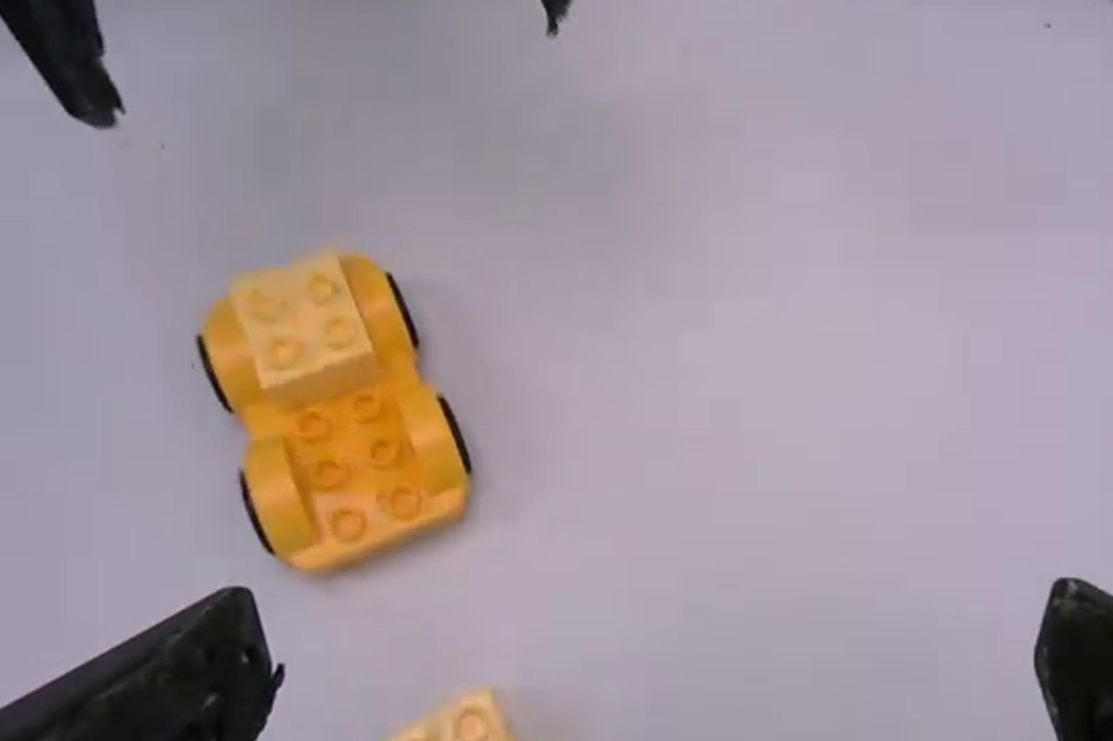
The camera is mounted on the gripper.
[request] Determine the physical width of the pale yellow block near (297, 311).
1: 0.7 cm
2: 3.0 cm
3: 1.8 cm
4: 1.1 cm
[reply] 2
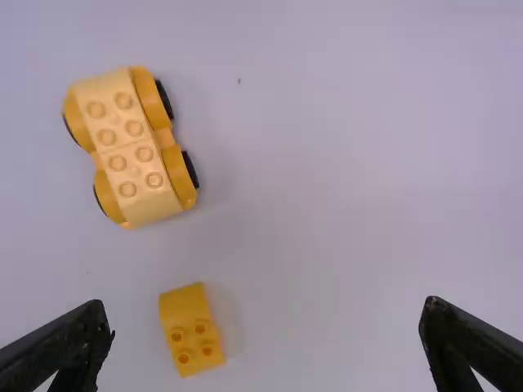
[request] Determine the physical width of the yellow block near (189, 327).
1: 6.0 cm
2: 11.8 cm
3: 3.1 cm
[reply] 3
